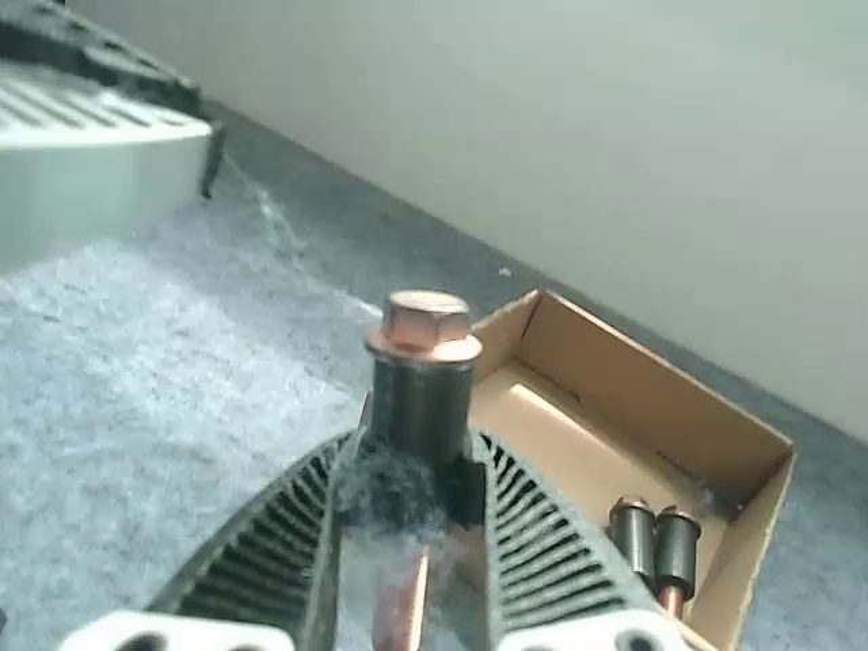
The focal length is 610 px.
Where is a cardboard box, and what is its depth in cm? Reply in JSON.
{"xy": [610, 421], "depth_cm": 35.4}
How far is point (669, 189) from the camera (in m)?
0.426
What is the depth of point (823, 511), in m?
0.352
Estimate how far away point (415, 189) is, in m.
0.525
